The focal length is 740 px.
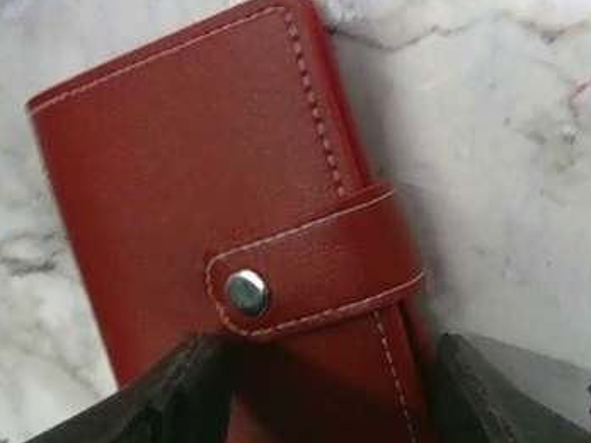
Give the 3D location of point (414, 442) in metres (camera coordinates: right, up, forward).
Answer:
(0.023, -0.042, 0.138)

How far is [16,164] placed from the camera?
0.198m

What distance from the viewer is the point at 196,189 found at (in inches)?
5.79

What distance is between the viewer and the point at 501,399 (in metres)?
0.102

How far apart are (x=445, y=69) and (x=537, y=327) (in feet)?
0.174

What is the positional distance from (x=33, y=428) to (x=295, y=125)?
5.10 inches

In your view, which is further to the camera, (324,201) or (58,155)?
(58,155)

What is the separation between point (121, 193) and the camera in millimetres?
154

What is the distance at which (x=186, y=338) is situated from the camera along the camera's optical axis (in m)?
0.140

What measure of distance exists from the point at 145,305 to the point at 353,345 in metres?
0.046

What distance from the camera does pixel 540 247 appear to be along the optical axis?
13.8 cm

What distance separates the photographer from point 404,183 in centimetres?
14.9

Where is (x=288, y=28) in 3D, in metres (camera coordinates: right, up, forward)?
(-0.001, 0.035, 0.135)

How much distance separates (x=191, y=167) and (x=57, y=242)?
0.066 meters

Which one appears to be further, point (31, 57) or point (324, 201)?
point (31, 57)

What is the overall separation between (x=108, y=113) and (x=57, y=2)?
0.158ft

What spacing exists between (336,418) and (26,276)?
0.103 m

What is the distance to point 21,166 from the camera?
19.8 cm

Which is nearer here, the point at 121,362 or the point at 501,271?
the point at 501,271

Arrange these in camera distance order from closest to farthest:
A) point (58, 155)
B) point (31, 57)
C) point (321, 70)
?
point (321, 70)
point (58, 155)
point (31, 57)

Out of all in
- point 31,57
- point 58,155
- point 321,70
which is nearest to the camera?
point 321,70

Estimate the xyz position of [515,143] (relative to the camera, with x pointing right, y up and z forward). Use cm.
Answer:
(4.1, 1.5, 13.7)

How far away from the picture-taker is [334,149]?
0.444 ft
